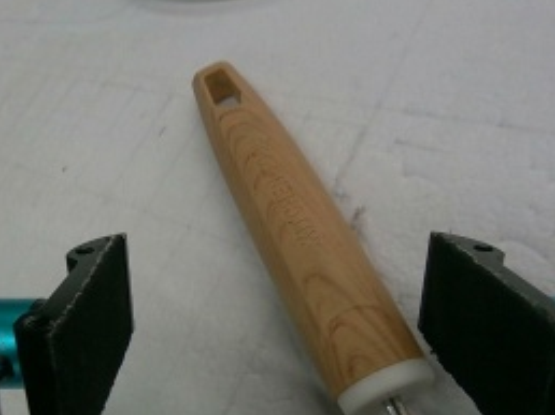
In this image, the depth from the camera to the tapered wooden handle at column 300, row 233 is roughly 12 centimetres.
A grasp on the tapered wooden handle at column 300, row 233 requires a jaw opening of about 2 centimetres.
